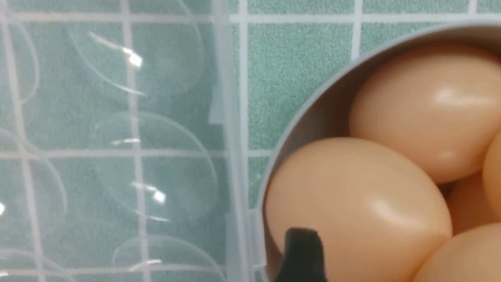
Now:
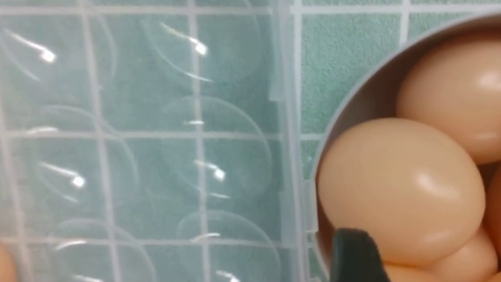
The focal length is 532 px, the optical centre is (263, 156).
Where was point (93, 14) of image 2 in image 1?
[13, 22]
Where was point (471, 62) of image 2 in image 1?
[428, 77]
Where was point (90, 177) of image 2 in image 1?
[12, 201]
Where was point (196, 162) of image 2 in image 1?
[133, 183]
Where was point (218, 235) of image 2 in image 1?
[160, 261]
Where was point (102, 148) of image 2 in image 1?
[26, 169]
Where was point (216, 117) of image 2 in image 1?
[155, 133]
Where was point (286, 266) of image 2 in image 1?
out of view
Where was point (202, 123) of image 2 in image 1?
[139, 141]
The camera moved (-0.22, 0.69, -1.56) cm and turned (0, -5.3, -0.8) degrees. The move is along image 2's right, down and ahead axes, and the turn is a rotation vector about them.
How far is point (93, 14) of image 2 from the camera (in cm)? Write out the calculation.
In image 1: (13, 22)
Lens distortion: small
Corrected for the turn = (13, 22) rotated by (0, 5.3, 0.8) degrees = (73, 24)
Disparity in x = 73 - 93 = -20 px
Pixels from centre = 73 - 263 = -190 px
Depth = (focal length * move right - pixels from centre * move ahead) / disparity = (532 * (-0.22) - (-190) * (-1.56)) / (-20) = (-117.04 - 296.4) / (-20) = -413.44 / (-20) = 20.7 cm
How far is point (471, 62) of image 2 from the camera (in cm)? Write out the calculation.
In image 1: (428, 77)
Lens distortion: small
Corrected for the turn = (428, 77) rotated by (0, 5.3, 0.8) degrees = (485, 77)
Disparity in y = 77 - 62 = 15 px
Pixels from centre = 77 - 156 = -79 px
Depth = (focal length * move down - pixels from centre * move ahead) / disparity = (532 * 0.69 - (-79) * (-1.56)) / 15 = (367.08 - 123.24) / 15 = 243.84 / 15 = 16.3 cm
